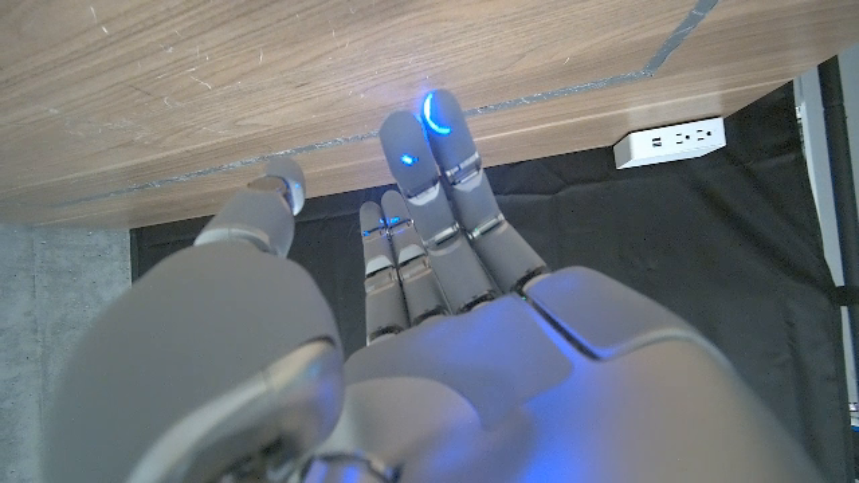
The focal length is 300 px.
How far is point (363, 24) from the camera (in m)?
0.225
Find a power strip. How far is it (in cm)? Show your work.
Location: (681, 141)
Opposite edges: (666, 126), (672, 160)
Apparent span = √((672 − 666)² + (160 − 126)²) = 35 px
Real span ≈ 5.5 cm
Depth = focal length × real span ÷ apparent span = 300 × 5.5 ÷ 35 = 47.1 cm
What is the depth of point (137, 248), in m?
0.899
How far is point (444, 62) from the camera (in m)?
0.281
